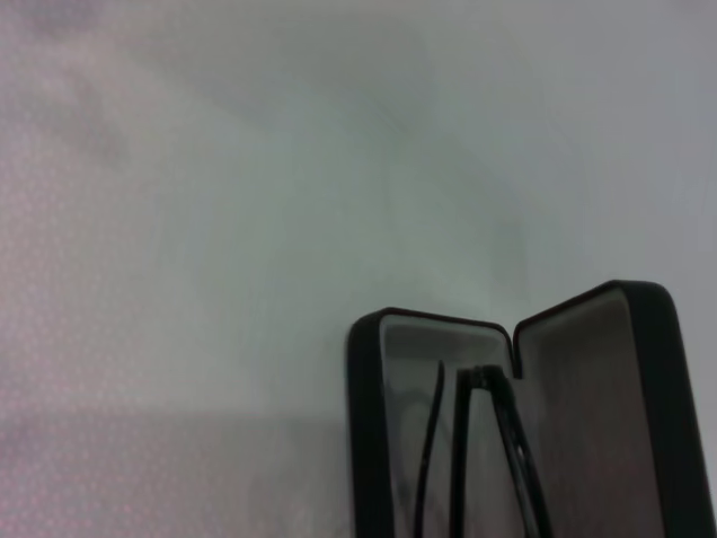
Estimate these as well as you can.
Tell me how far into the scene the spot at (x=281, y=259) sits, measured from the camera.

21.4 cm

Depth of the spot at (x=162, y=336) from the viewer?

18.6 cm

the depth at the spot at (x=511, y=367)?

23.7 cm

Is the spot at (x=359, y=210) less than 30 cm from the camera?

yes

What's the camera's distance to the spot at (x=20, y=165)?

17.2 cm

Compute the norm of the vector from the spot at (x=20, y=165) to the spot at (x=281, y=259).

7.6 cm

